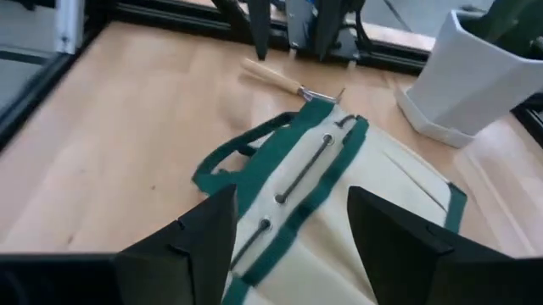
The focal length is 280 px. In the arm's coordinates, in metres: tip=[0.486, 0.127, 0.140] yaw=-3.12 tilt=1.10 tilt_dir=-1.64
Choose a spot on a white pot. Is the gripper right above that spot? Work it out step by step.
White pot: pixel (478, 80)
Spot straight below the gripper: (251, 299)
Gap right in the picture ~ 0.248 m
Gap up in the picture ~ 0.220 m
Picture right, in the arm's axes = (cos(yaw), sin(yaw)) = (cos(-3.12), sin(-3.12)) = (-1.000, -0.022)
Picture up, in the arm's axes = (-sin(yaw), cos(yaw)) = (0.022, -1.000)
Move = gap right * picture right + gap up * picture up = 0.248 * (-1.000, -0.022) + 0.220 * (0.022, -1.000) = (-0.243, -0.225) m
Target = tip + move = (0.486, 0.127) + (-0.243, -0.225) = (0.243, -0.098) m
Length of the move = sqrt((-0.243)**2 + (-0.225)**2) = 0.331 m
Lined up (within 0.02 m)? 0.331 >= 0.02, so no
